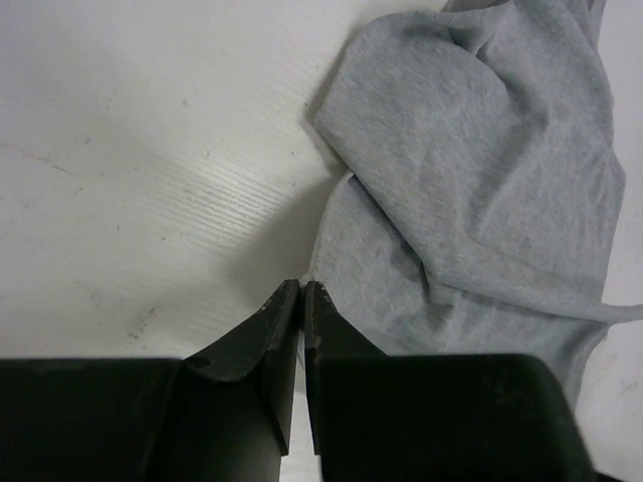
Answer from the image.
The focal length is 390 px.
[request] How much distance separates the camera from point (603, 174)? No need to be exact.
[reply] 0.39 m
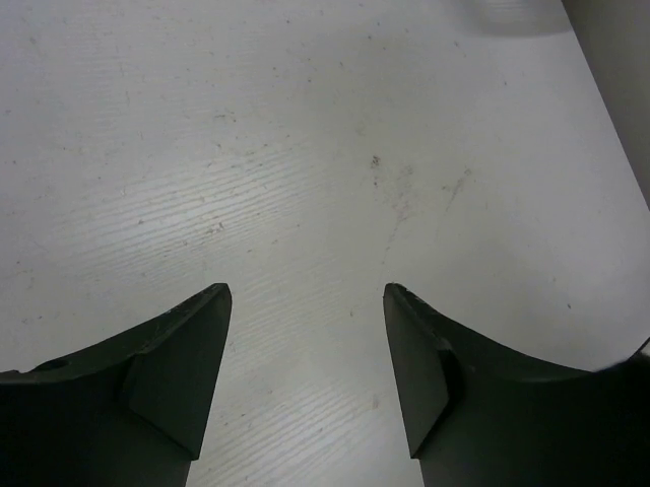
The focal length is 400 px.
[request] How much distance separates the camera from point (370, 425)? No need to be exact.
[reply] 0.26 m
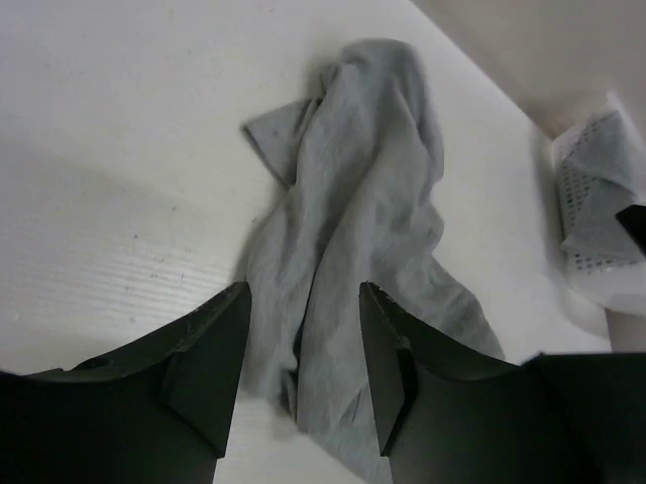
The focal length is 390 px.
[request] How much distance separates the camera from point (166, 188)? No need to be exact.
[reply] 0.24 m
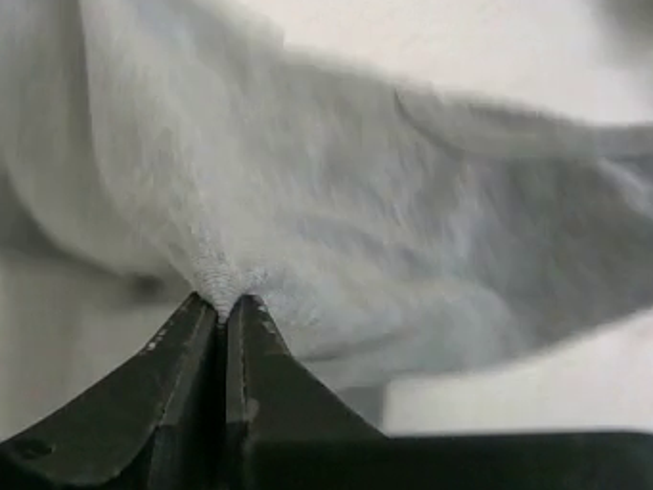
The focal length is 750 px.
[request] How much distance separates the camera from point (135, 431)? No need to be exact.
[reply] 0.08 m
